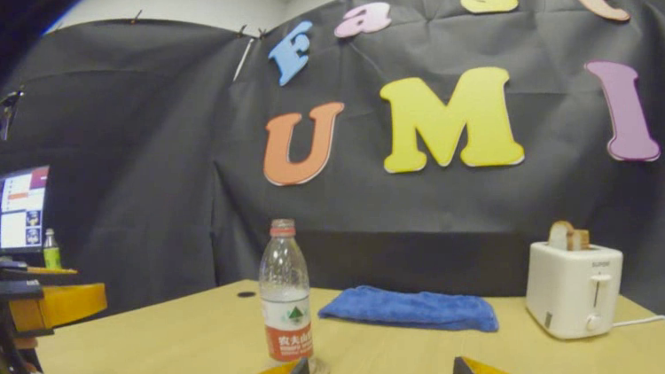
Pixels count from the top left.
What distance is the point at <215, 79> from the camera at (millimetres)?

About 1164 mm.

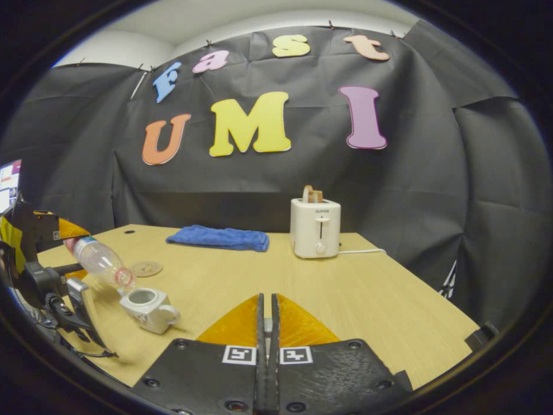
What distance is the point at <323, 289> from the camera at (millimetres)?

About 332 mm.

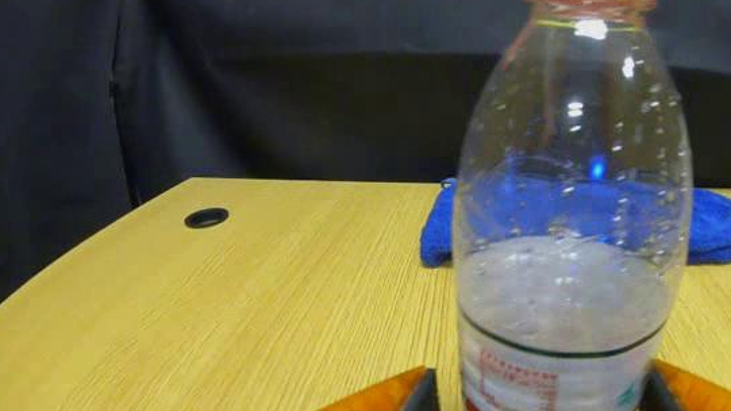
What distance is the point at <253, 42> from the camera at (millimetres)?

About 542 mm.

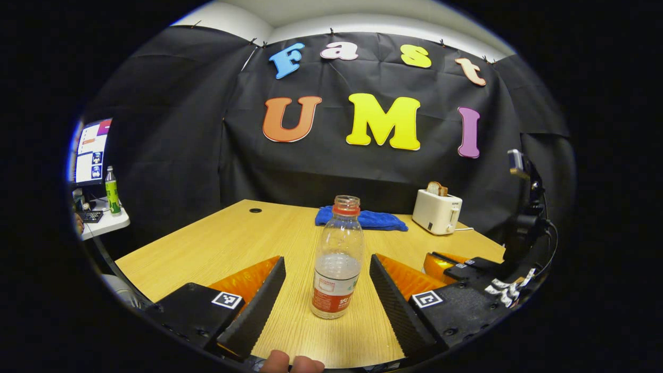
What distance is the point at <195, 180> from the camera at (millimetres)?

About 657 mm.

